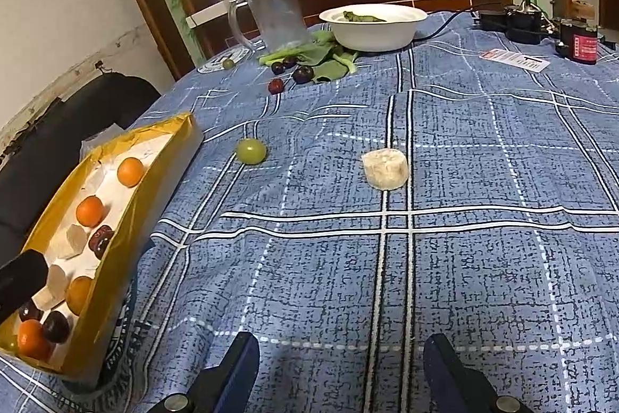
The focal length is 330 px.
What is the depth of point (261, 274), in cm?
18.4
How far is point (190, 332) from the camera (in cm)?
16.6
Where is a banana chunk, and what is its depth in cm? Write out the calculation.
Pixel: (385, 168)
Edge pixels: (364, 174), (408, 165)
Span in pixels = sqrt((408 - 364)^2 + (174 - 165)^2) = 45 px
Actual span ≈ 2.9 cm
Distance = focal length * actual span / span in pixels = 330 * 2.9 / 45 = 21.3 cm
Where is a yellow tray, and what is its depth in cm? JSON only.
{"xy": [153, 189], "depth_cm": 24.5}
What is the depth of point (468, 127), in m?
0.23
